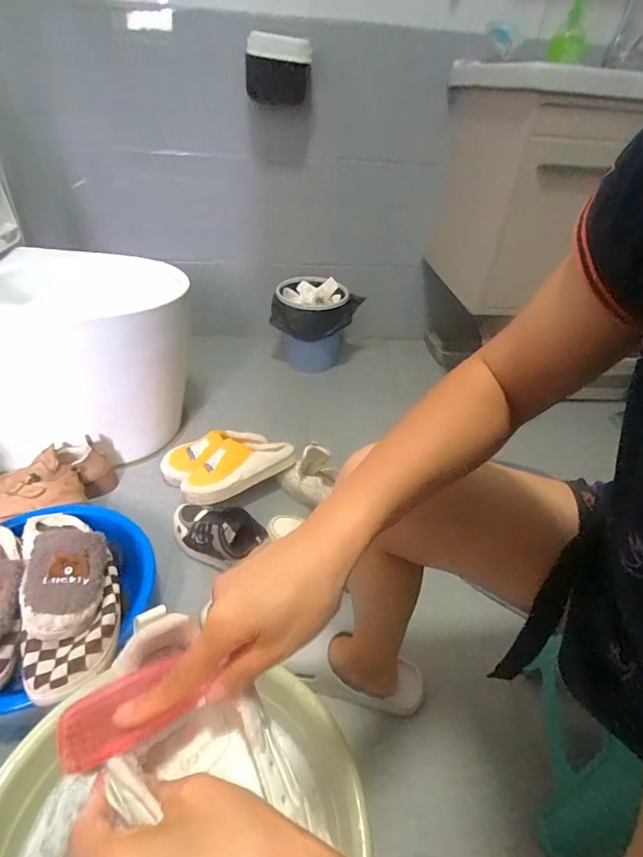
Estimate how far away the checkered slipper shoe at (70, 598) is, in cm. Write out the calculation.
Edges: (55, 513), (59, 702)
Real span parallel to the image plane ≈ 28.0 cm
Span in pixels = √((59 - 55)² + (702 - 513)²) = 189 px
Focal length ≈ 450 px
Distance = focal length × real span / span in pixels = 450 × 28.0 / 189 = 66.7 cm
